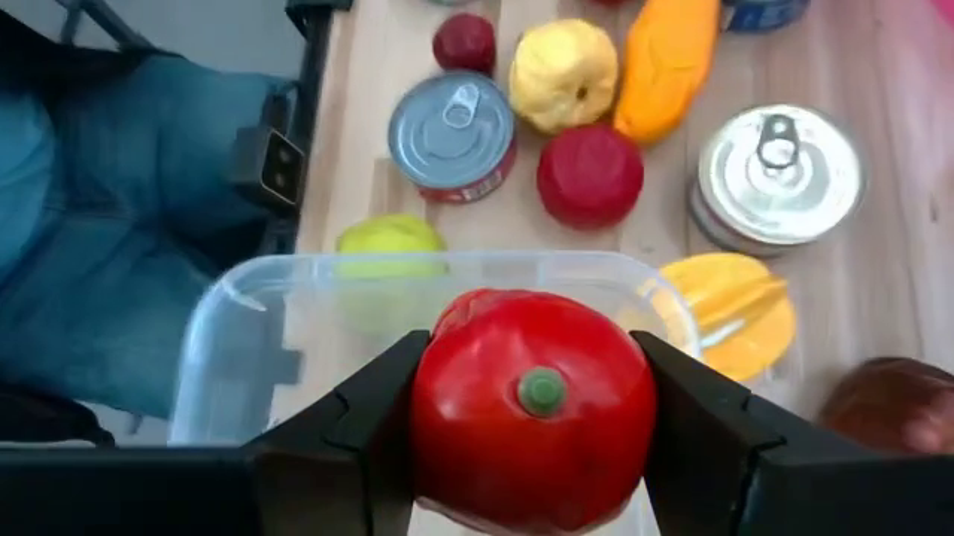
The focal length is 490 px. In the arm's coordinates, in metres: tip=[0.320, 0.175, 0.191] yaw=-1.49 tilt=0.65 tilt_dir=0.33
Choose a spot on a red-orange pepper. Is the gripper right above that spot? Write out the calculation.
Red-orange pepper: at (532, 405)
Spot straight below the gripper: (525, 352)
Error right in the picture ≈ 0.004 m
Error up in the picture ≈ -0.011 m
Picture right, in the arm's axes = (cos(yaw), sin(yaw)) = (cos(-1.49), sin(-1.49)) = (0.081, -0.997)
Picture up, in the arm's axes = (-sin(yaw), cos(yaw)) = (0.997, 0.081)
Move = error right × picture right + error up × picture up = 0.004 × (0.081, -0.997) + (-0.011) × (0.997, 0.081) = (-0.011, -0.005) m
Goal = tip + move = (0.320, 0.175) + (-0.011, -0.005) = (0.309, 0.170) m
Length of the move = √((-0.011)² + (-0.005)²) = 0.012 m
Lined up (within 0.02 m)? 0.012 < 0.02, so yes
